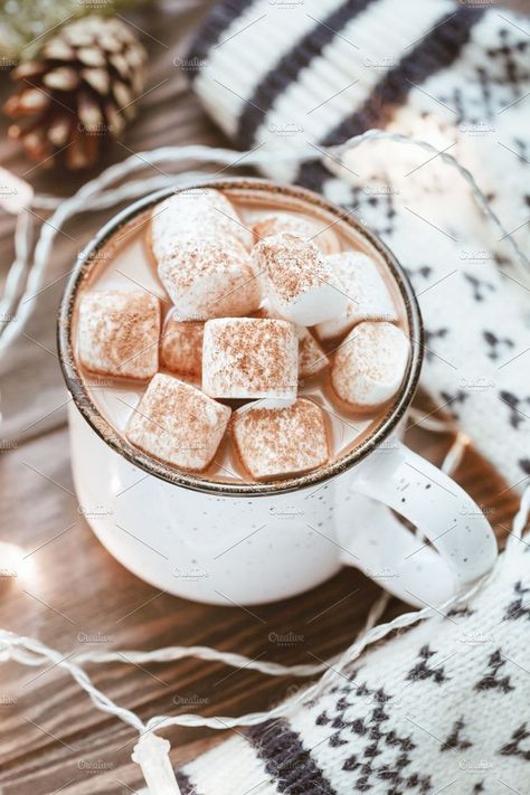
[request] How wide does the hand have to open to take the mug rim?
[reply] about 8.6 centimeters
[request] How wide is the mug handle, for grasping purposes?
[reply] about 3.2 centimeters
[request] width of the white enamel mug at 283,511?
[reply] about 9.8 centimeters
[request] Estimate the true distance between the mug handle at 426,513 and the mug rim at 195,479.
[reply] about 5.6 centimeters
